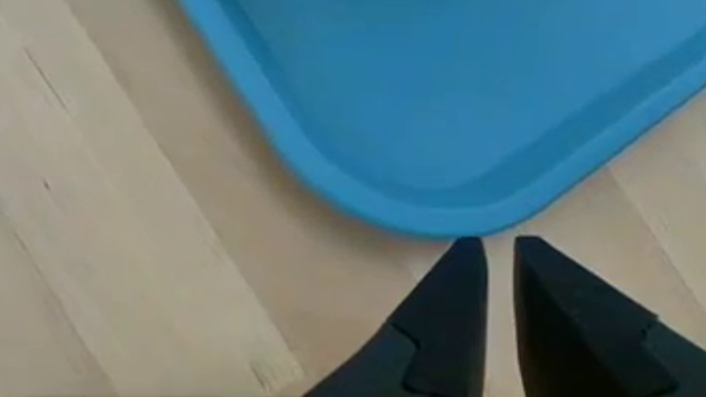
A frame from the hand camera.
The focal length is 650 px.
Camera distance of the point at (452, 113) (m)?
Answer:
Roughly 0.233 m.
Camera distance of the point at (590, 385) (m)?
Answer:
Roughly 0.071 m.
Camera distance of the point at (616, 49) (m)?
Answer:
Roughly 0.255 m.
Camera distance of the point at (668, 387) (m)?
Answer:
Roughly 0.059 m.
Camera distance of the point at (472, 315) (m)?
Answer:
Roughly 0.078 m.
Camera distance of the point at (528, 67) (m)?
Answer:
Roughly 0.245 m.
